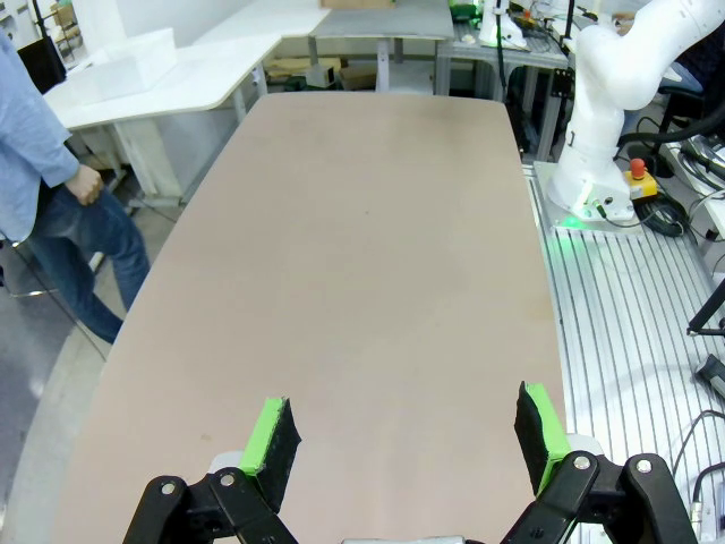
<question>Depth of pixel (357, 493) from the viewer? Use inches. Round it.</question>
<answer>15</answer>
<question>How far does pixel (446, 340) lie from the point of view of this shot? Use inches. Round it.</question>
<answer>20</answer>
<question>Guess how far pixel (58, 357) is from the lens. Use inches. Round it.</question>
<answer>60</answer>
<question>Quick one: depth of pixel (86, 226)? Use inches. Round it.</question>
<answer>36</answer>
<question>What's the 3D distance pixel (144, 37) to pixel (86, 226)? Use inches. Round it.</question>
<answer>32</answer>
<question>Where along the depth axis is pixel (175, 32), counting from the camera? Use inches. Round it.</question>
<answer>68</answer>
